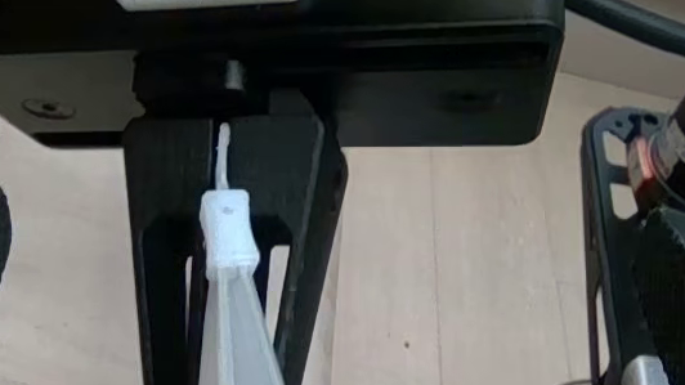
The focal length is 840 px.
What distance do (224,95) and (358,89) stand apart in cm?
2.5

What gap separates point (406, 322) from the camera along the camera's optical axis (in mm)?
1216

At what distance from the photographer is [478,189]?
1.430m

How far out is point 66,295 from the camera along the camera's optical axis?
0.257m

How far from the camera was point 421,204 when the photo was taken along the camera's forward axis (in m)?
1.371

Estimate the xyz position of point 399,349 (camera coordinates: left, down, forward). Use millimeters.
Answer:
(-77, 223, 1184)

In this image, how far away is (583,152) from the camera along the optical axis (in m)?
0.638

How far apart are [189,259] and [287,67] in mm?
41

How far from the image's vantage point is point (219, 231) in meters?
0.122

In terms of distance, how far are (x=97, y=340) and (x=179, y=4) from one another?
0.478ft

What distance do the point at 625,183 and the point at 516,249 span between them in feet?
2.518

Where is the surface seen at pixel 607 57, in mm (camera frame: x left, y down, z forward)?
(-483, -247, 1632)

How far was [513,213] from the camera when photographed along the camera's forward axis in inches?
55.92

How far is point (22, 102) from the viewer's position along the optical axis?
16.2 centimetres

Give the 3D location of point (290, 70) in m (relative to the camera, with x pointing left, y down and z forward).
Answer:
(0.010, -0.021, 0.148)

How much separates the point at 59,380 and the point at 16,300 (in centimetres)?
3.1

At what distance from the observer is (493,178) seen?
1460 mm

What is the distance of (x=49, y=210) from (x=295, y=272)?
16.0cm
